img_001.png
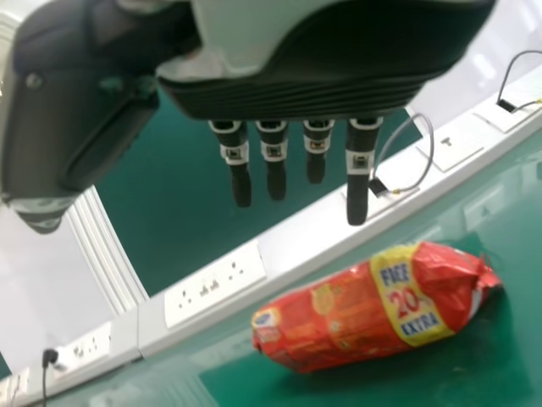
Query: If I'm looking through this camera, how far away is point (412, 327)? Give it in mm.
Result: Roughly 127 millimetres.
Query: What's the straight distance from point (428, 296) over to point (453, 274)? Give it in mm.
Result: Approximately 14 millimetres.
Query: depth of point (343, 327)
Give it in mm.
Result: It's about 146 millimetres away.
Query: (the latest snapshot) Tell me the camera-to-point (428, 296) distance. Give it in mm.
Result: That's 123 millimetres.
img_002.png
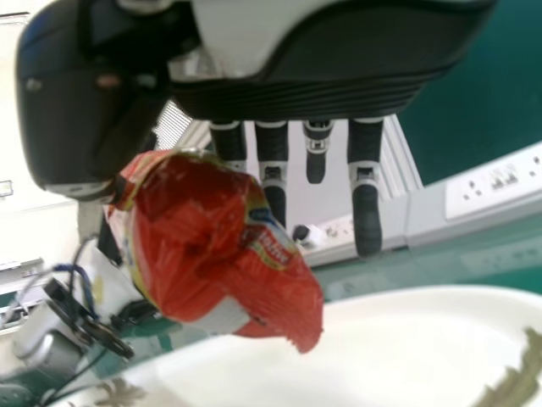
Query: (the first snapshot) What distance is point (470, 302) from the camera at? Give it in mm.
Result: I'd say 115 millimetres.
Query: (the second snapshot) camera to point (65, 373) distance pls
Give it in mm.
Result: Around 182 millimetres.
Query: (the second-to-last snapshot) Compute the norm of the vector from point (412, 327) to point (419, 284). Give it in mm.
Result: About 20 millimetres apart.
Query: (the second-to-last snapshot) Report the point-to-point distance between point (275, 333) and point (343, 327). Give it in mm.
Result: I'd say 44 millimetres.
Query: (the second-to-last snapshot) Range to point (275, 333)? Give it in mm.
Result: 169 millimetres from the camera.
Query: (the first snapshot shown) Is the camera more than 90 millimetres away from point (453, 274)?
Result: Yes.
